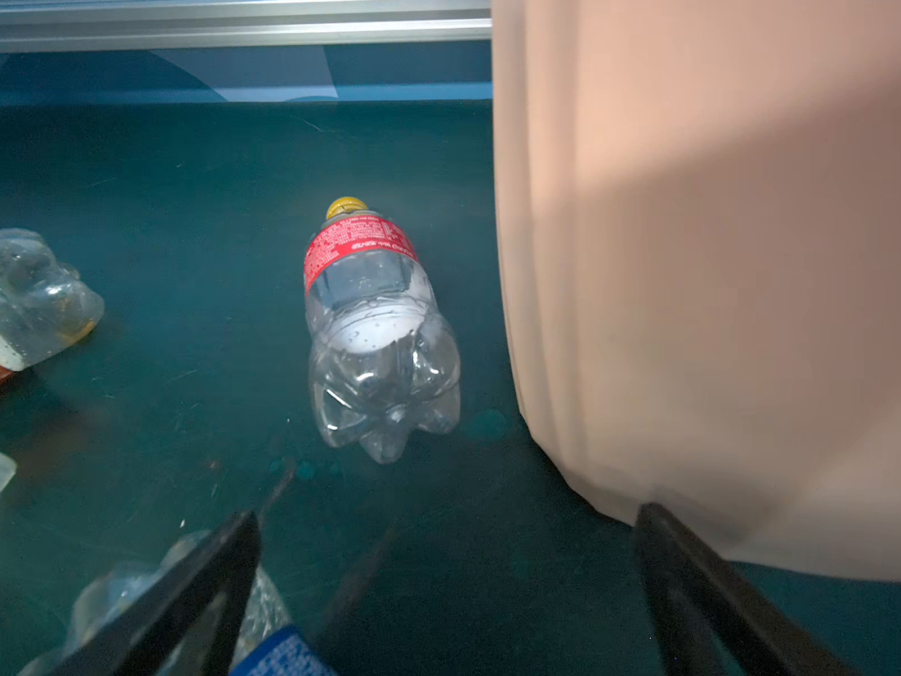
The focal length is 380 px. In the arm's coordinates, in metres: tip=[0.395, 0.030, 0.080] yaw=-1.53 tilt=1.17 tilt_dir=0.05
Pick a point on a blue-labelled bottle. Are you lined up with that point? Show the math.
Blue-labelled bottle: pixel (276, 650)
Spot straight below the gripper: (434, 573)
Gap right in the picture ≈ -0.042 m
Gap up in the picture ≈ -0.022 m
Picture right, in the arm's axes = (cos(yaw), sin(yaw)) = (cos(-1.53), sin(-1.53)) = (0.041, -0.999)
Picture up, in the arm's axes = (-sin(yaw), cos(yaw)) = (0.999, 0.041)
Move = gap right · picture right + gap up · picture up = -0.042 · (0.041, -0.999) + (-0.022) · (0.999, 0.041) = (-0.024, 0.041) m
Goal = tip + move = (0.395, 0.030) + (-0.024, 0.041) = (0.371, 0.071) m
Length of the move = √((-0.024)² + 0.041²) = 0.048 m
Lined up (within 0.02 m)? 0.048 ≥ 0.02, so no
